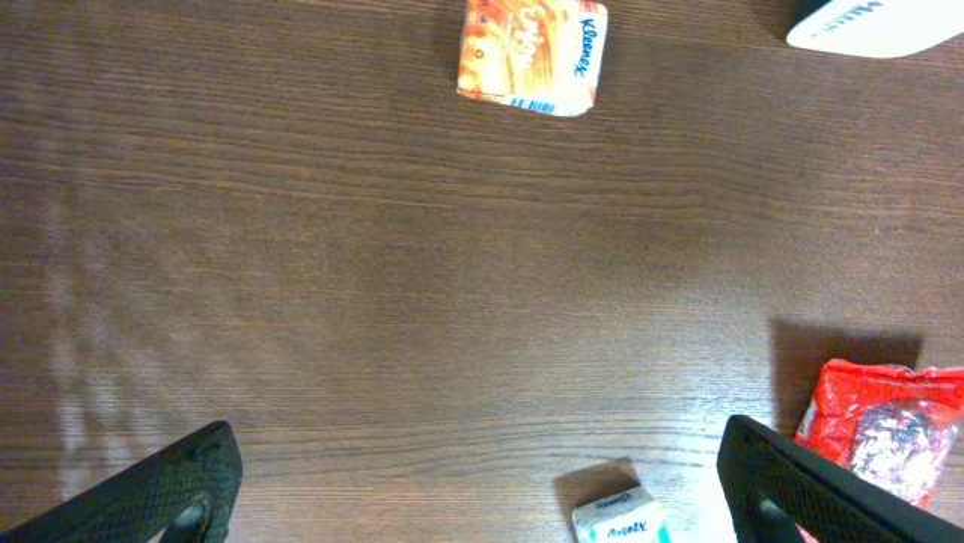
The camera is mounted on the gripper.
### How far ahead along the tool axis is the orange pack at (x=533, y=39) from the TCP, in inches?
8.2 inches

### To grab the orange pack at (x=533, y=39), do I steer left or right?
Right

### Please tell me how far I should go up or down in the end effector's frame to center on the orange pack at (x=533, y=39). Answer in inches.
2.7 inches up

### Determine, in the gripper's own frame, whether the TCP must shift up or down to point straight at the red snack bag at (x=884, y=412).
Down

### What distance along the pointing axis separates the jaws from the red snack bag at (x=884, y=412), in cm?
16.4 centimetres

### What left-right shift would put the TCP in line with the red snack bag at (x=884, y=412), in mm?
253 millimetres to the right

